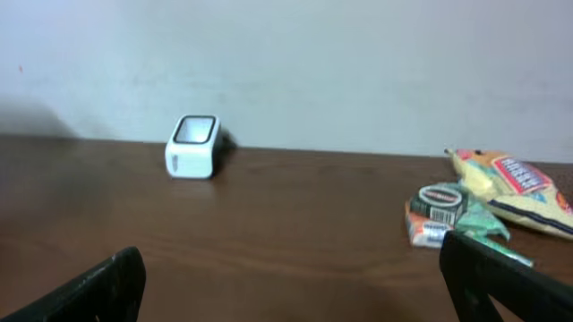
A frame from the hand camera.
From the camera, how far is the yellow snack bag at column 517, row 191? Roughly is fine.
Roughly 17 in
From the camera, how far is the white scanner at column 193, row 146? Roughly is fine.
Roughly 21 in
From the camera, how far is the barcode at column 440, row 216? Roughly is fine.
Roughly 16 in
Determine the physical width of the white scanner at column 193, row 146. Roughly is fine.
Roughly 4 in
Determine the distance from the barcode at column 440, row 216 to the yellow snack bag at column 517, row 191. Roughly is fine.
Roughly 6 in
